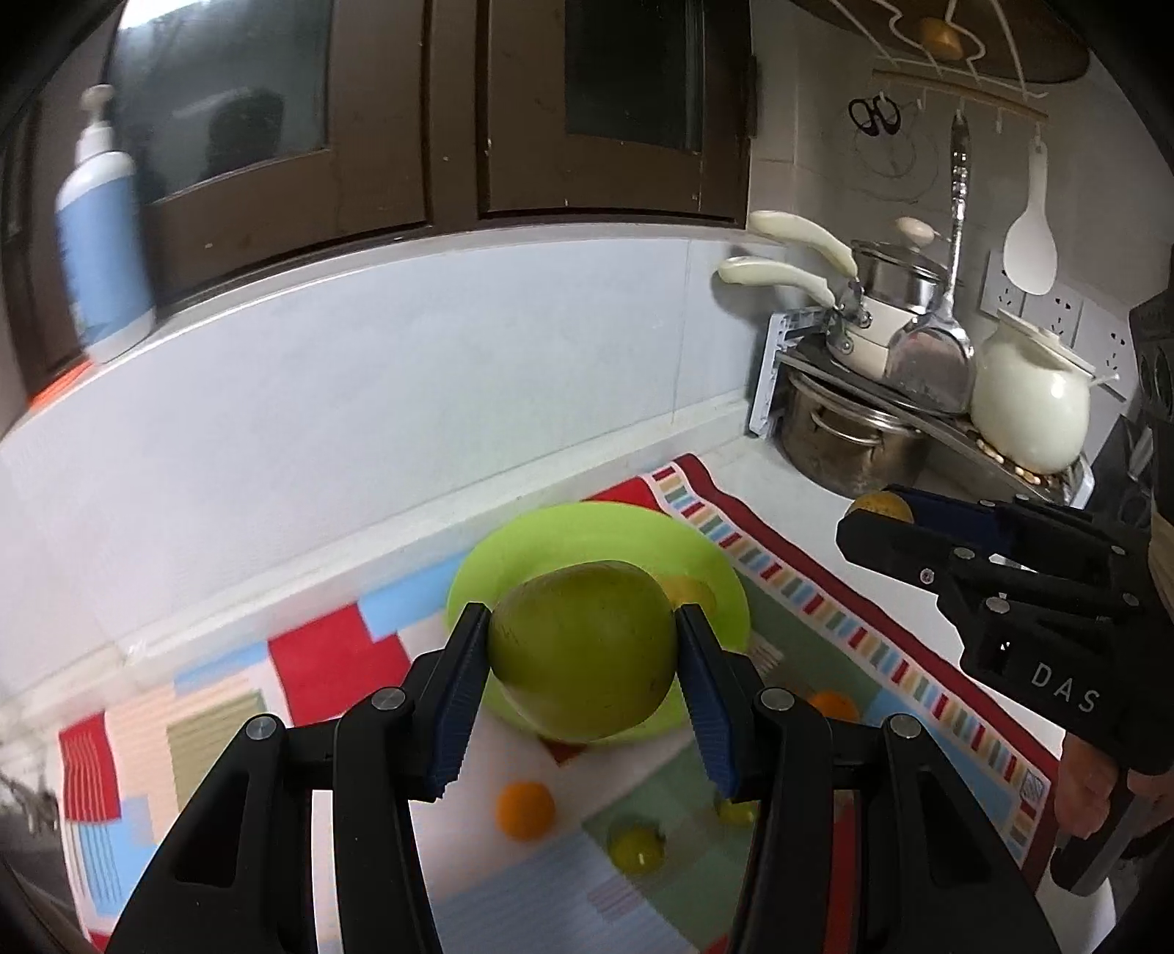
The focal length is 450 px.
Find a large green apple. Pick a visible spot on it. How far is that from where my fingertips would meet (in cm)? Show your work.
Where the fingertips would meet: pixel (581, 614), depth: about 13.1 cm
Large green apple: pixel (580, 641), depth: about 9.4 cm
Ahead = object depth - fingertip depth = 9.4 - 13.1 = -3.7 cm
Right of the fingertips: about 0.0 cm
Down from the fingertips: about -0.4 cm
Straight-line distance = sqrt(ahead^2 + right^2 + down^2) = sqrt((-3.7)^2 + 0.0^2 + (-0.4)^2) = 3.7 cm
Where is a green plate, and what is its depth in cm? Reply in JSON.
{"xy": [564, 534], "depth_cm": 38.2}
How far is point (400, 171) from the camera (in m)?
0.249
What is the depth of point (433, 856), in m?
0.186
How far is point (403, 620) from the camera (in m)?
0.318
